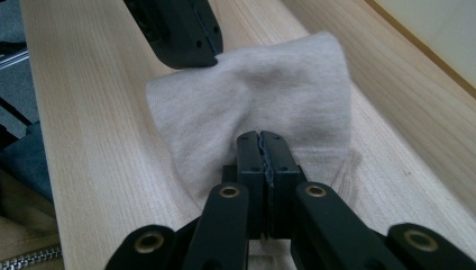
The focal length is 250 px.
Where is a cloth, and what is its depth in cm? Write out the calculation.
Location: (275, 88)
Opposite edges: (160, 132), (349, 117)
Size in pixels = sqrt((349 - 160)^2 + (132 - 117)^2) = 190 px
Physical size ≈ 6.6 cm
Distance = focal length * physical size / size in pixels = 250 * 6.6 / 190 = 8.7 cm
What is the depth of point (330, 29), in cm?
14.9
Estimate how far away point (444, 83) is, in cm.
12.7
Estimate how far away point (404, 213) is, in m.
0.11
